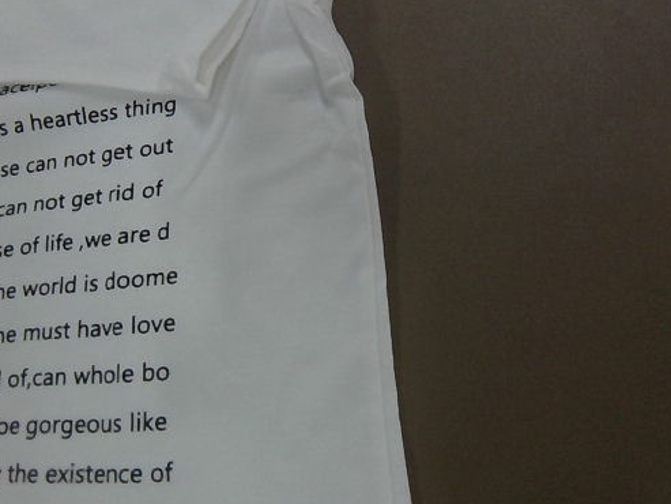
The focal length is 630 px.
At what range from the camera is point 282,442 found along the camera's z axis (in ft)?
0.906

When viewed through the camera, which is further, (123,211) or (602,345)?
(123,211)

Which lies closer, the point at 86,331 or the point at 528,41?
the point at 528,41

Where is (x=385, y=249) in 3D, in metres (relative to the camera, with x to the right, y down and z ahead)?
(0.023, -0.001, 0.282)

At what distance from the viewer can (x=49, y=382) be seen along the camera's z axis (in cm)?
30.8

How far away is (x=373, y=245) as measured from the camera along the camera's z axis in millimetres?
283

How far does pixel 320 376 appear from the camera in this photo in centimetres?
27.7

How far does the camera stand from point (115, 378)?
0.301 m

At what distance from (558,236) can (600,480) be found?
0.320 ft

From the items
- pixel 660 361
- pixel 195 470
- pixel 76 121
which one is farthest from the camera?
pixel 76 121

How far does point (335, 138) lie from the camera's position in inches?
11.63

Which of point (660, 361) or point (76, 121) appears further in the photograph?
point (76, 121)

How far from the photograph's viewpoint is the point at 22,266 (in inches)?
12.78

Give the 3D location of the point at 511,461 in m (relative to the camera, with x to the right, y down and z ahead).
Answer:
(0.070, 0.084, 0.254)

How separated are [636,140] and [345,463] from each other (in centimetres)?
18.4

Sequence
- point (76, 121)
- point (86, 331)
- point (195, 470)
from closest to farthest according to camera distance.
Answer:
1. point (195, 470)
2. point (86, 331)
3. point (76, 121)

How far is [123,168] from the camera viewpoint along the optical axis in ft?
1.053

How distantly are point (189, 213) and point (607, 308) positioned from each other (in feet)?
0.634

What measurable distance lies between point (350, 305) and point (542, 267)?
0.274 ft

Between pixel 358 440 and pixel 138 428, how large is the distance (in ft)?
0.343

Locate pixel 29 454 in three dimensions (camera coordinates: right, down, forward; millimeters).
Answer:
(-148, 98, 304)

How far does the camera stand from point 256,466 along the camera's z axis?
27.7 cm

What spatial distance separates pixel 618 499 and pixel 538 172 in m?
0.134
